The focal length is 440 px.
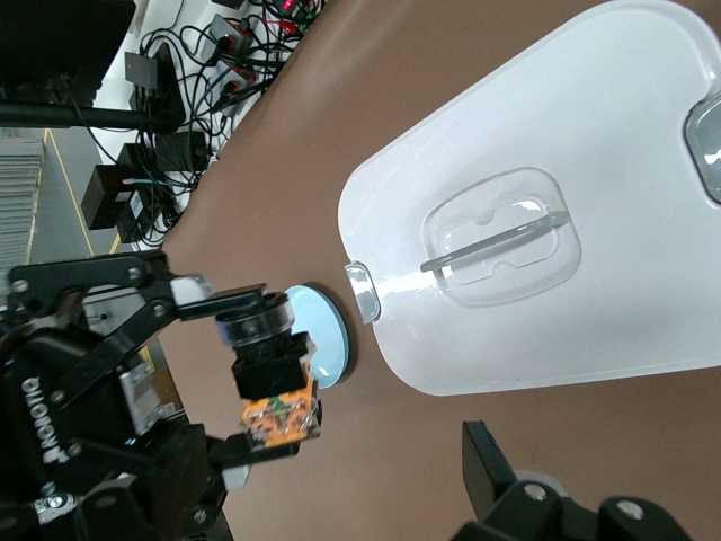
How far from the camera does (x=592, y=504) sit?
483 millimetres

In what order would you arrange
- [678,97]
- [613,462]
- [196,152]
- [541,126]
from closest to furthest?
1. [678,97]
2. [541,126]
3. [613,462]
4. [196,152]

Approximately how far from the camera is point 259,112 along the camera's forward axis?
76.4 centimetres

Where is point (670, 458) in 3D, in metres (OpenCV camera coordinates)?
(0.301, 0.182, 0.423)

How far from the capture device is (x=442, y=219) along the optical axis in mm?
374

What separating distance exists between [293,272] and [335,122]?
275mm

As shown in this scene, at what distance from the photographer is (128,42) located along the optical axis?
106.0cm

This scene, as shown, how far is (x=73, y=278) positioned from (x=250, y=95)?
62.2cm

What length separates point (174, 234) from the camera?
1.092 meters

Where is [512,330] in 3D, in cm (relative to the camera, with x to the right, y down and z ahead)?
(11.9, 4.7, 34.8)

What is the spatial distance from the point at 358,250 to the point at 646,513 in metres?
0.368

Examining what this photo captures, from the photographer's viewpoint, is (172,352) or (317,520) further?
(172,352)

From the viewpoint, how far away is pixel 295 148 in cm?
71.6

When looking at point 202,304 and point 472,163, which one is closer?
point 202,304

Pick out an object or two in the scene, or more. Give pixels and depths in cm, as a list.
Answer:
- orange switch (282,418): 21.9 cm
- blue plate (323,333): 74.6 cm

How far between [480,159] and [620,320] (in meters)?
0.154

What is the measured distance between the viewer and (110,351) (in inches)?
8.26

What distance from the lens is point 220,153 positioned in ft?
2.877
